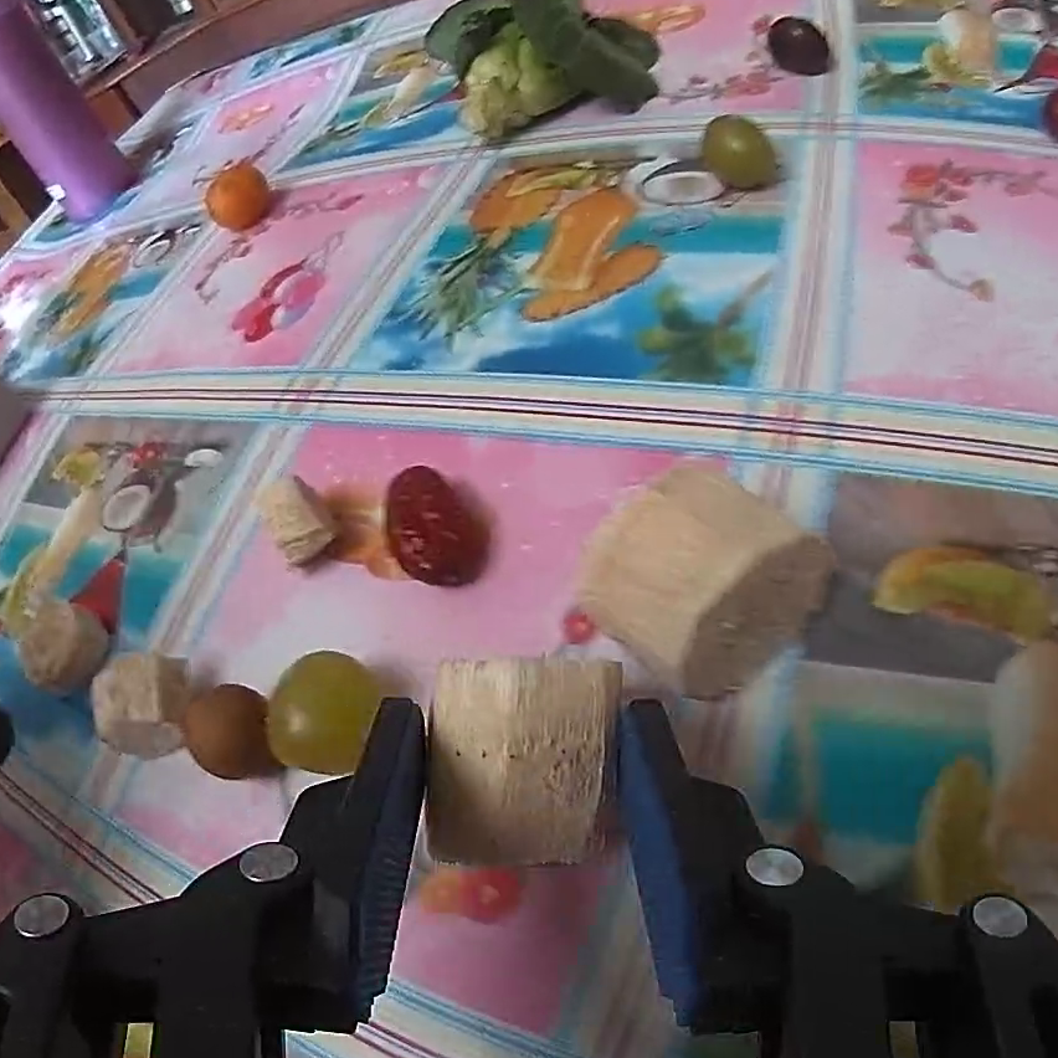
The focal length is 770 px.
Should the green fruit @ (x=739, y=150) go down or up in the frame in order to reach the brown fruit @ (x=227, y=732)?
down
if the fingers only open to 0.009 m, is the red slice narrow enough for them? (Y/N)
N
Toward which side of the frame must the green fruit @ (x=739, y=150) be moved to get to the brown fruit @ (x=227, y=732)? Say left or right.
left
